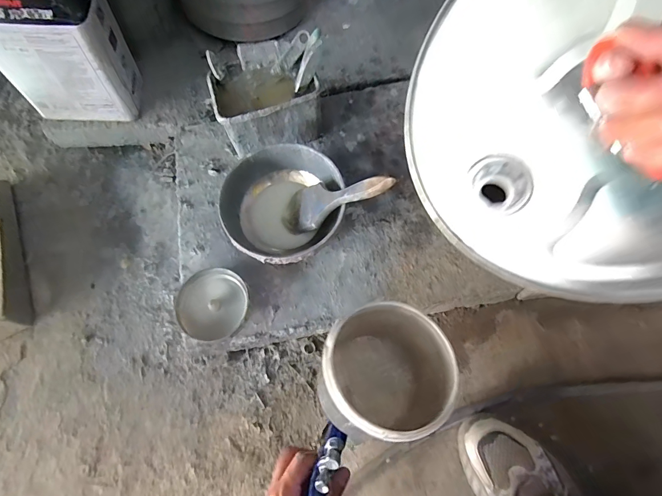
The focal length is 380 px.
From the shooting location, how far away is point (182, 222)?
0.578 meters

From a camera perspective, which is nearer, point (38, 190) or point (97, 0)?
point (97, 0)

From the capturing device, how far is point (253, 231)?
1.773 ft

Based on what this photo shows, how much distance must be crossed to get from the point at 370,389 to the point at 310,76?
42.0 centimetres

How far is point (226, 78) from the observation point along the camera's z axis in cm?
54.1

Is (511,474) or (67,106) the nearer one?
(511,474)

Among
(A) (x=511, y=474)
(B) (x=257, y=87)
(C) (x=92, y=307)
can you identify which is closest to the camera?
(A) (x=511, y=474)

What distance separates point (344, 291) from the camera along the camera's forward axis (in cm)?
53.9

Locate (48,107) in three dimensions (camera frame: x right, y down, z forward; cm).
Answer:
(-45.7, -22.7, 58.2)

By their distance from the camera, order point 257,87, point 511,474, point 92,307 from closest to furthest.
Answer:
1. point 511,474
2. point 257,87
3. point 92,307

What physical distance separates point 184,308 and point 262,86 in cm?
33.7

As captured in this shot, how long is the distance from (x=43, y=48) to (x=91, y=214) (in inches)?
10.52

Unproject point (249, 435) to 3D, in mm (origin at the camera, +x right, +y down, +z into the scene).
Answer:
(-121, 277, 547)

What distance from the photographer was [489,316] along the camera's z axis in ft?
1.912

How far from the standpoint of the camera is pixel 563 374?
1.795ft

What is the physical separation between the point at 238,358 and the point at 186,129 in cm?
39.6

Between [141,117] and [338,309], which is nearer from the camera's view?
[338,309]

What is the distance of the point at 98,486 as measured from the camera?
51.3 centimetres

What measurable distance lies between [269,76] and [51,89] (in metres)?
0.335

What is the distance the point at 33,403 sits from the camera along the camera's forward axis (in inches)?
21.21

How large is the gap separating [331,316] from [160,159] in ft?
1.456

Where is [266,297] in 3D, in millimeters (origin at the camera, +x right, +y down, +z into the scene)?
(-94, 71, 535)

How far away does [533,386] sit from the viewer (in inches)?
21.46
